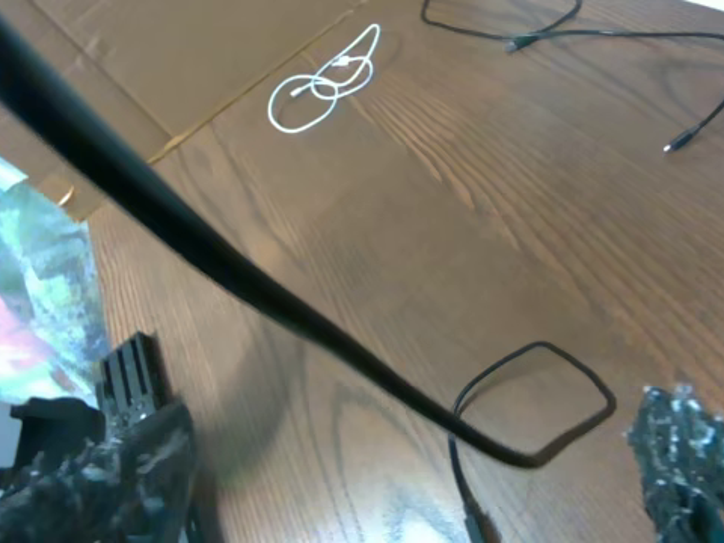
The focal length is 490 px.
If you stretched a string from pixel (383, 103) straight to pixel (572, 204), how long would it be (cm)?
31.8 cm
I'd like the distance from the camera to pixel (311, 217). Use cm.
60.8 cm
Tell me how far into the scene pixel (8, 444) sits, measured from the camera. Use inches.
13.8 in
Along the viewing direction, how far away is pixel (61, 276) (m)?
0.920 m
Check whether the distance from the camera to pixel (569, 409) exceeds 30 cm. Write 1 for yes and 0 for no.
1
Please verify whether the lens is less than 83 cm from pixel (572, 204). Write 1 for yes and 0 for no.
1
